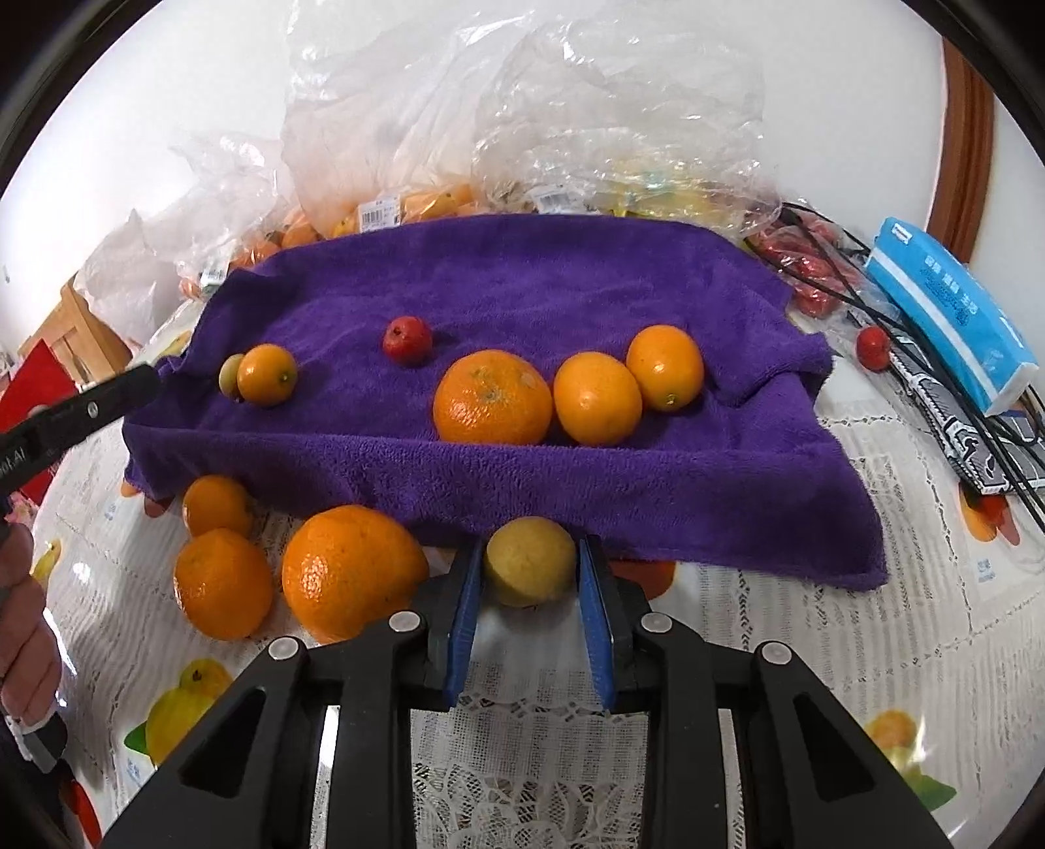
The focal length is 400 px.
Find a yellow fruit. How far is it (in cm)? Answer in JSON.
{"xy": [529, 569], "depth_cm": 10.1}
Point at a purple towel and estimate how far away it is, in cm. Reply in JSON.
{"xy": [522, 275], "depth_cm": 24.3}
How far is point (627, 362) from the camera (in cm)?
15.7
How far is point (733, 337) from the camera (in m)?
0.158
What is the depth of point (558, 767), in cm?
8.5
